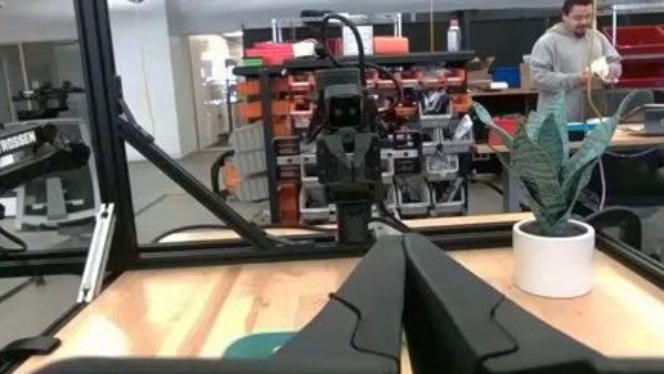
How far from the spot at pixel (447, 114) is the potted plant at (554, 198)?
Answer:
1.71 m
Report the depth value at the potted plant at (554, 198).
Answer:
0.58 m
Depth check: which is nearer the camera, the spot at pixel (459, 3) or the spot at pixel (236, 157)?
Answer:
The spot at pixel (236, 157)
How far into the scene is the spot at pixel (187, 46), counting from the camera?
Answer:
4.92 m
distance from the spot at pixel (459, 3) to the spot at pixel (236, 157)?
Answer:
2.92 m
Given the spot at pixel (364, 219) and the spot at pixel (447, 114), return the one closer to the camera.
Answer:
The spot at pixel (364, 219)
